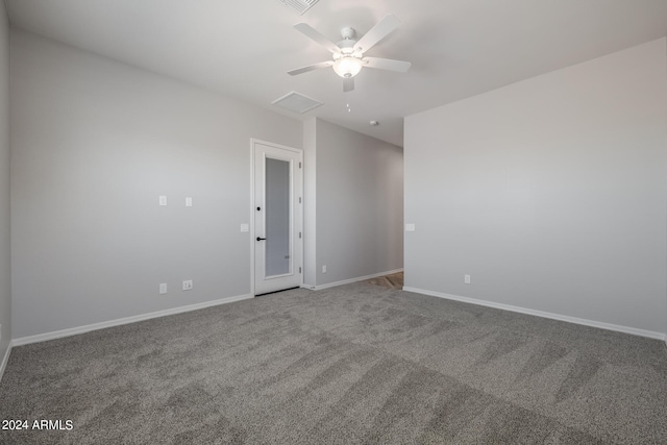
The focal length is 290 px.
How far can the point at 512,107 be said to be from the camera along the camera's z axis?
367 centimetres

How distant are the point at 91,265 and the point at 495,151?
492 centimetres

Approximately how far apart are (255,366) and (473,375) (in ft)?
5.36

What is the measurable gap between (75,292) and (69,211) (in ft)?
2.67

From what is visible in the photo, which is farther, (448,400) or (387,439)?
(448,400)

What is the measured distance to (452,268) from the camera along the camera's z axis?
4223mm

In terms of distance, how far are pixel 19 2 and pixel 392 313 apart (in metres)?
4.53

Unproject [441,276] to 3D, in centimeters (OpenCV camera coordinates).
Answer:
(163, 82, 434)

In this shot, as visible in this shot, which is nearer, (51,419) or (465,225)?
(51,419)

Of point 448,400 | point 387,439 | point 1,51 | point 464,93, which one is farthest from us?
point 464,93

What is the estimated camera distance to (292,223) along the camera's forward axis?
488 cm

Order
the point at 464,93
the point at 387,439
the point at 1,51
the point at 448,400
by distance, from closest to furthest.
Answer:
the point at 387,439
the point at 448,400
the point at 1,51
the point at 464,93

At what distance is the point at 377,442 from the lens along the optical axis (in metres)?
1.47

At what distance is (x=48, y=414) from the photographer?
1.67 metres

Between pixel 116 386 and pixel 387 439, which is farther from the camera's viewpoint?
pixel 116 386

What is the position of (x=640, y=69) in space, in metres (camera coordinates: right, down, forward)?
(3.06, -1.53, 2.87)

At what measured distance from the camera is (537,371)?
2.17 m

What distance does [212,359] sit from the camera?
93.0 inches

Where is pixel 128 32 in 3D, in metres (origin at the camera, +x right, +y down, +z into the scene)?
(-1.90, -1.76, 2.67)

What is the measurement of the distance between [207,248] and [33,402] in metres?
2.22

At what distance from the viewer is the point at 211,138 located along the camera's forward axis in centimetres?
387

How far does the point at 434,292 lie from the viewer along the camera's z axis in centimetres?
441

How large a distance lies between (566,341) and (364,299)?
7.49 feet
